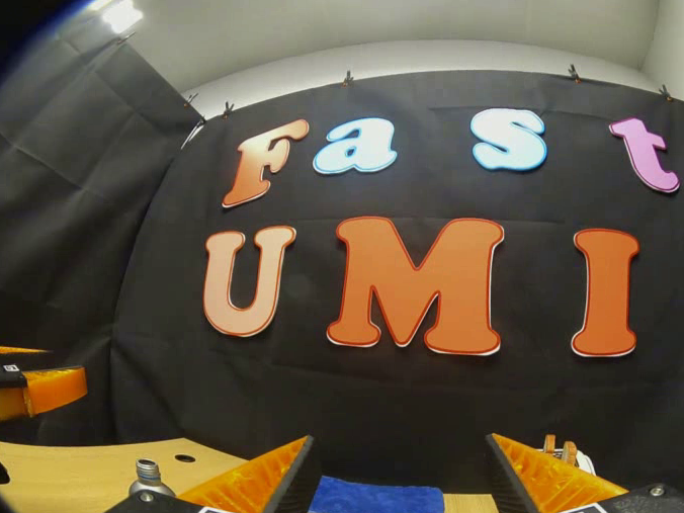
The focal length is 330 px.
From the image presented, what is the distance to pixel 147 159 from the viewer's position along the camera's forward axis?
3.842 ft

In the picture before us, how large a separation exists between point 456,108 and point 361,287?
0.670m

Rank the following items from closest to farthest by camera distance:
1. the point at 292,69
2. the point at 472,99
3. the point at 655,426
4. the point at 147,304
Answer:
1. the point at 655,426
2. the point at 472,99
3. the point at 147,304
4. the point at 292,69

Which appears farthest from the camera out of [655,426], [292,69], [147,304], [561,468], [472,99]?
[292,69]

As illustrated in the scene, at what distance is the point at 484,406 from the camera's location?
521 mm

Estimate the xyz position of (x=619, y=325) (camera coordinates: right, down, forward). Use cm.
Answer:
(54.5, 13.5, 44.6)

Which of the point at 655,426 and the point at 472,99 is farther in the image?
the point at 472,99

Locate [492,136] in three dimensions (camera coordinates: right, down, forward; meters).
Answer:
(0.377, -0.380, 0.737)

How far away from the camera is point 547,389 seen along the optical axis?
0.480m

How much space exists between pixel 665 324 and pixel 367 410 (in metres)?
0.693

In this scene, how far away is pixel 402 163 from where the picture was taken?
0.801 m

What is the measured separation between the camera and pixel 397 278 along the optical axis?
66.7cm

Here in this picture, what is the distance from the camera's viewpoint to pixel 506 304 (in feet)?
1.850

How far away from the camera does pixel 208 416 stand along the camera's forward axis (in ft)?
2.420

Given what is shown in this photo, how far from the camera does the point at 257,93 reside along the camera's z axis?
154.0 centimetres

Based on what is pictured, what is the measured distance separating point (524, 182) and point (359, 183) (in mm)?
408

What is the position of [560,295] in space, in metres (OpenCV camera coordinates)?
(0.427, 0.077, 0.525)

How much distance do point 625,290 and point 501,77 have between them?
0.863 m

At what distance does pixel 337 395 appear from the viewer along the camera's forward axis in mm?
638

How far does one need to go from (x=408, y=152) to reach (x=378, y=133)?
5.20 inches

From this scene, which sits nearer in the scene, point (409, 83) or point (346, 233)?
point (346, 233)

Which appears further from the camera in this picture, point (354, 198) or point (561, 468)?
point (354, 198)

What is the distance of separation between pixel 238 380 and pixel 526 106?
117.9 cm
